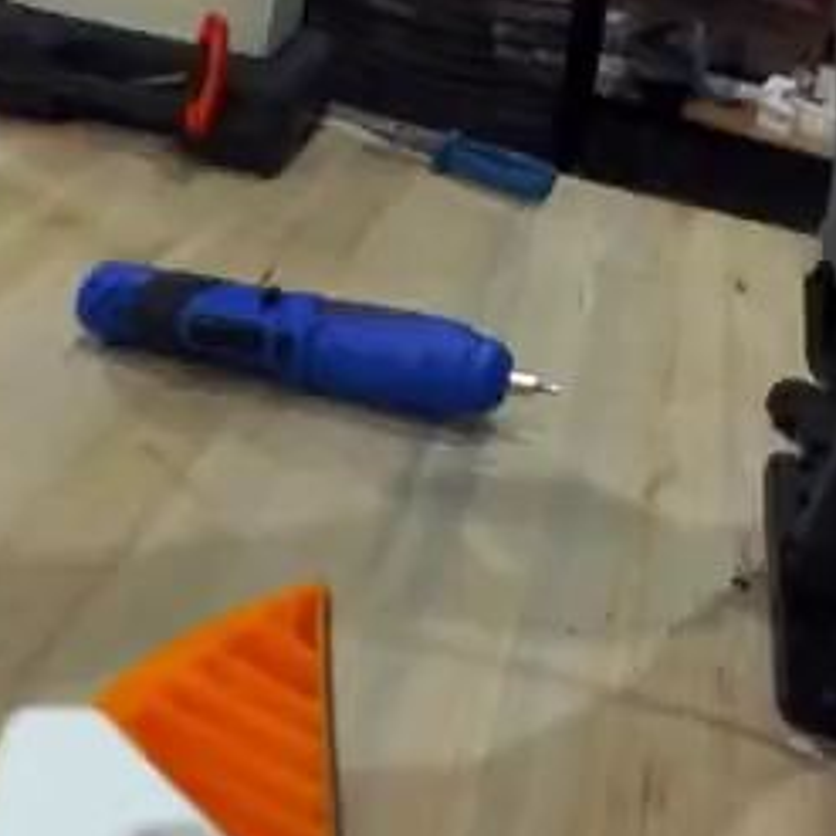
- How wide is the screwdriver, so I know how far to open the claw (millimeters)? Roughly is fine.
- 46 millimeters
- Quick question, how long is the screwdriver (millimeters)? Roughly is fine.
- 229 millimeters
- distance from camera to the screwdriver (millimeters)? Roughly is fine.
- 560 millimeters
